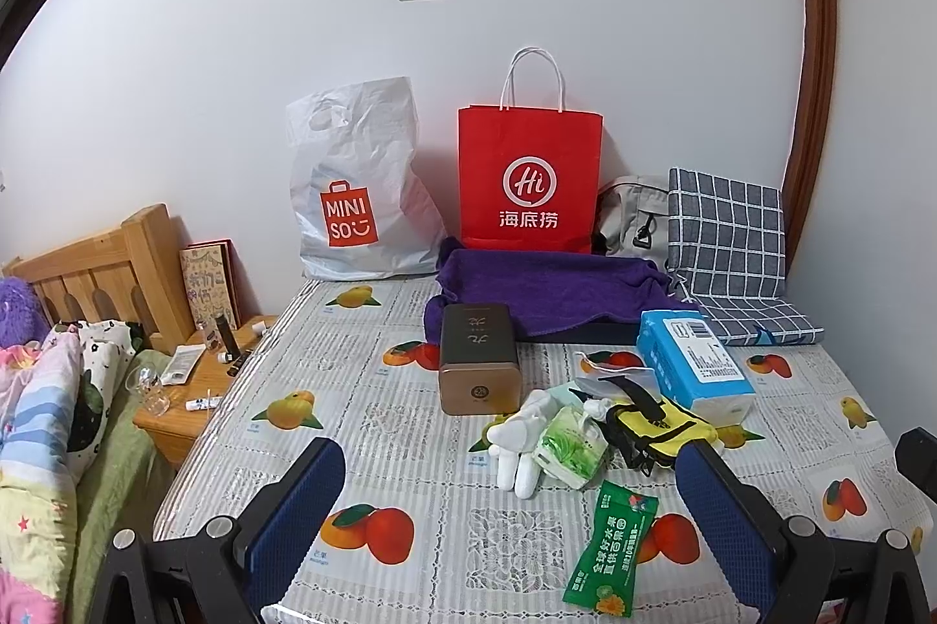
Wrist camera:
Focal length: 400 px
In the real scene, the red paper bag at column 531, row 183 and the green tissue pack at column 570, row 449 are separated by 43.6 centimetres, point to point.
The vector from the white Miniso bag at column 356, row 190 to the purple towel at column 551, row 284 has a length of 33.6 centimetres.
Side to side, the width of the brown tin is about 7.8 centimetres.
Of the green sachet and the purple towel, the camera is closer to the green sachet.
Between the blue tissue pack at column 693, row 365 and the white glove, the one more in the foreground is the white glove.
